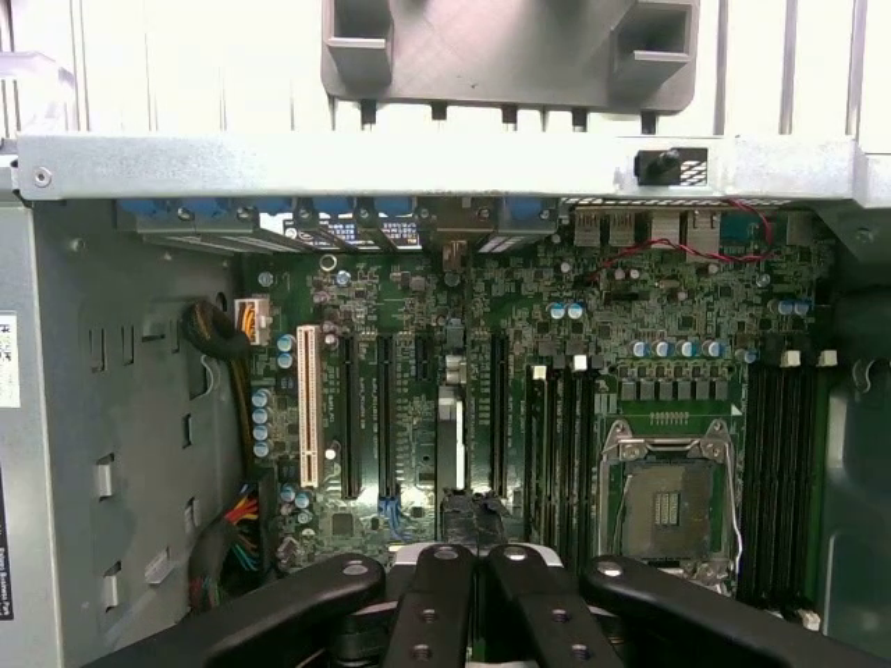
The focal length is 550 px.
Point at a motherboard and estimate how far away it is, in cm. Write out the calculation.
Pixel: (558, 376)
Opposite edges: (252, 387), (751, 401)
Span in the image = sqrt((751 - 252)**2 + (401 - 387)**2) = 499 px
Real span ~ 27.8 cm
Distance from the camera = focal length * real span / span in the image = 550 * 27.8 / 499 = 30.6 cm
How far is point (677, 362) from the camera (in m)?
0.302
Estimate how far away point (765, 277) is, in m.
0.298
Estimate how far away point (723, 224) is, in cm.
28.6
